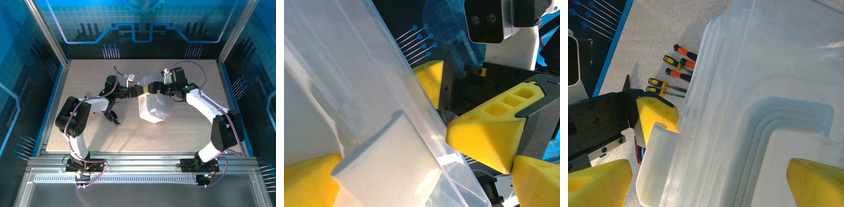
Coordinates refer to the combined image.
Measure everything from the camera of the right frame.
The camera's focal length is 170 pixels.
Operator: How far to go forward till I'm level with the screwdrivers near (675,73) (m)? Format: JSON
Robot: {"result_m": 0.291}
Operator: I need to line up with the screwdrivers near (675,73). How far sideways (m)? Format: JSON Count left as positive.
Robot: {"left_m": 0.070}
